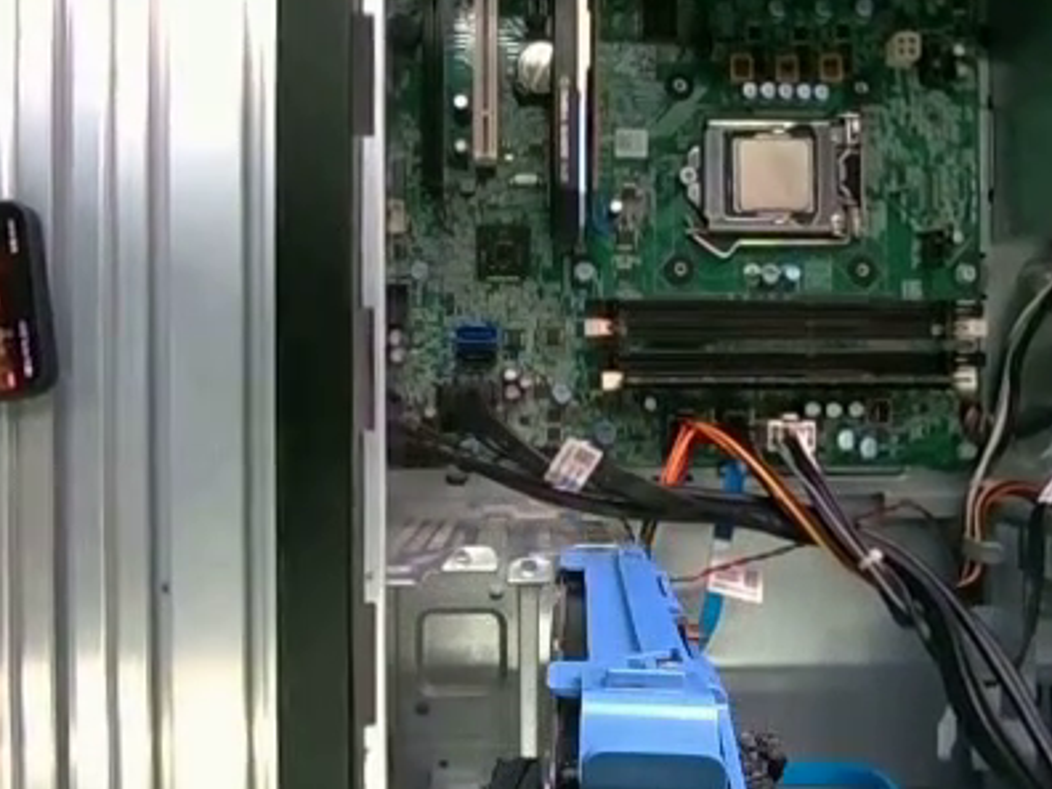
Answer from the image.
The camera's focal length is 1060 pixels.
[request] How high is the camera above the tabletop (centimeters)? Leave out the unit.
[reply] 43.0
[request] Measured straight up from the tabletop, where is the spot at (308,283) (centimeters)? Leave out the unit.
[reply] 16.4
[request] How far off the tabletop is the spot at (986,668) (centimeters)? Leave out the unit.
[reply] 7.6
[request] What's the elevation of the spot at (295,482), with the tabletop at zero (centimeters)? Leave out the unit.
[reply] 16.6
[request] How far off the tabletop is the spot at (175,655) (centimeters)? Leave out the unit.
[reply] 0.0
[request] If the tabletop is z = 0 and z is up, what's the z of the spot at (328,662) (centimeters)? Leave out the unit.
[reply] 16.6
